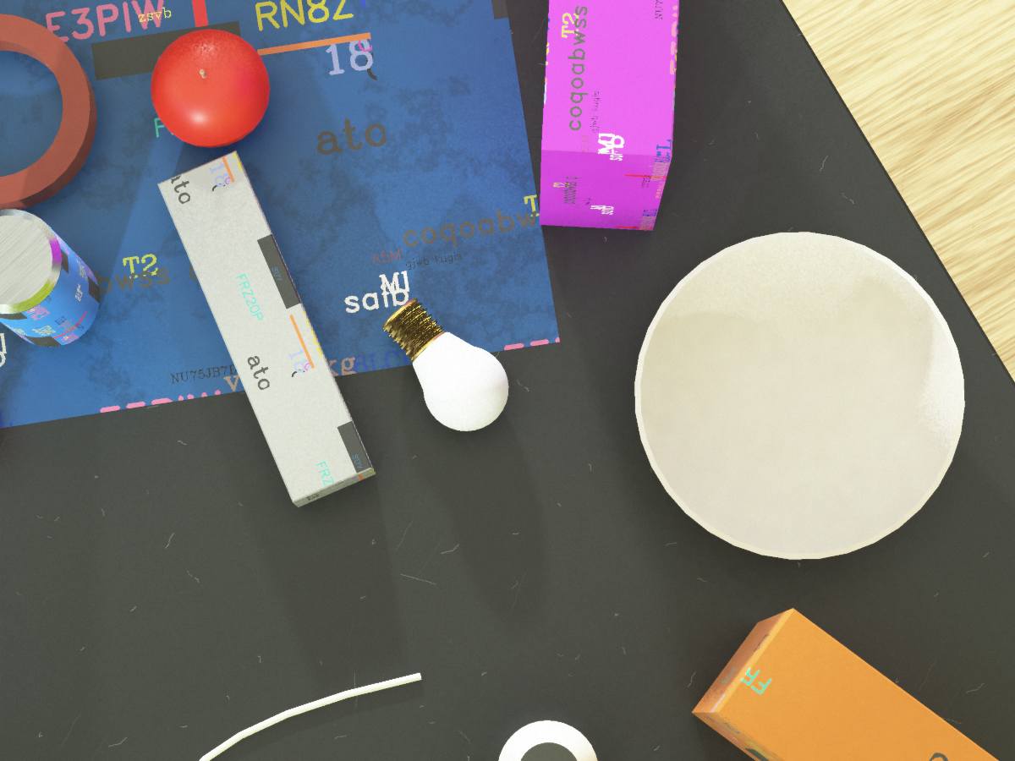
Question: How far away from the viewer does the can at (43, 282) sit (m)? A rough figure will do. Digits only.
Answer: 1.4

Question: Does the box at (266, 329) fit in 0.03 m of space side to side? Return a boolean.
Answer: False

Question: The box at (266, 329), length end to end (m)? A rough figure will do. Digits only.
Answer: 0.2

